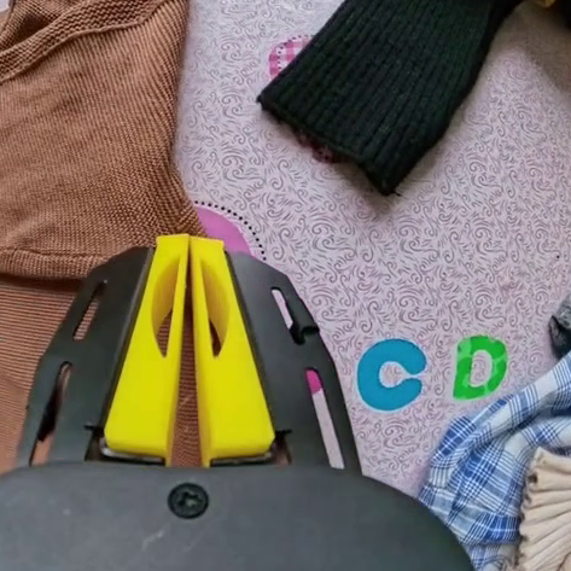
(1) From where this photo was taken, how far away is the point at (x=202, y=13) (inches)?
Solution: 8.0 inches.
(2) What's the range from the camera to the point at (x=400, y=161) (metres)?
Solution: 0.201 metres.
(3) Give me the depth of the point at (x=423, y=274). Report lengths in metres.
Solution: 0.227 metres.
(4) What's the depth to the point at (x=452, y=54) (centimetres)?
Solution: 20.3 centimetres.
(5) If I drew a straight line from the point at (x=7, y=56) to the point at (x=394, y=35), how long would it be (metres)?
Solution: 0.319 metres.
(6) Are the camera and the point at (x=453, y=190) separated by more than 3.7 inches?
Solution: Yes.
